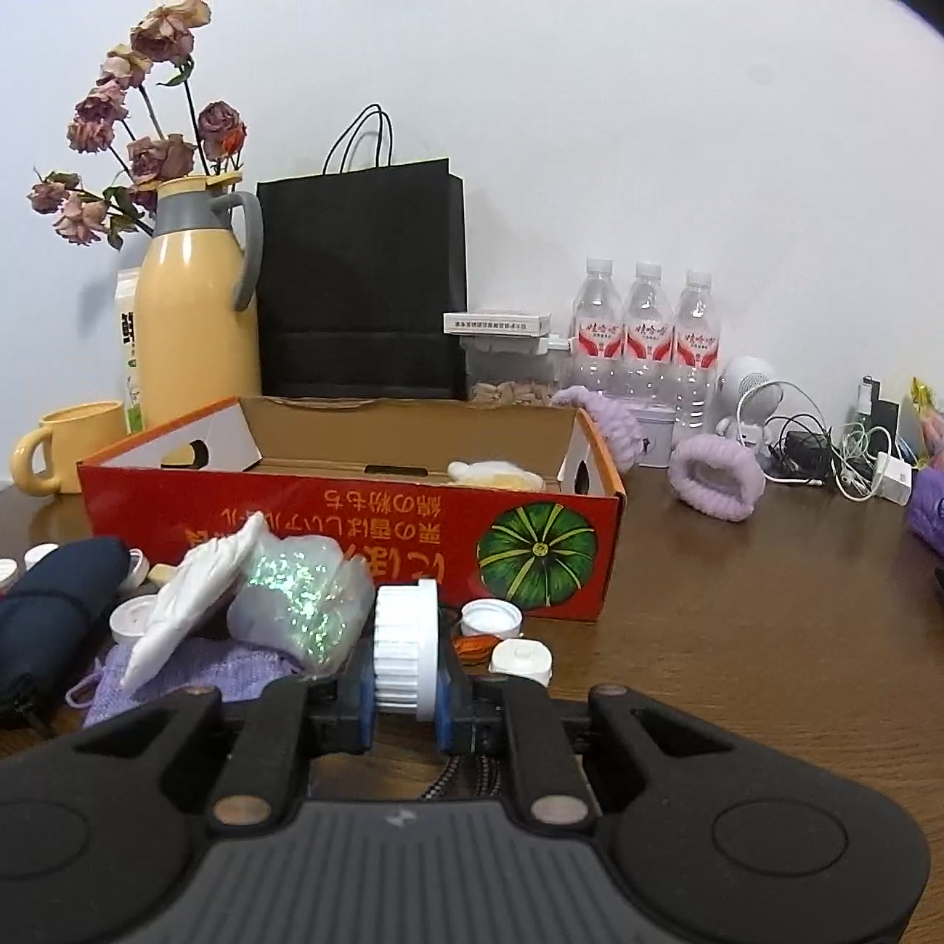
The maximum extent of the white ribbed bottle cap at (404, 611) is roughly 3 cm.
Of the red cardboard box and the white ribbed bottle cap at (404, 611), the more distant from the viewpoint is the red cardboard box.
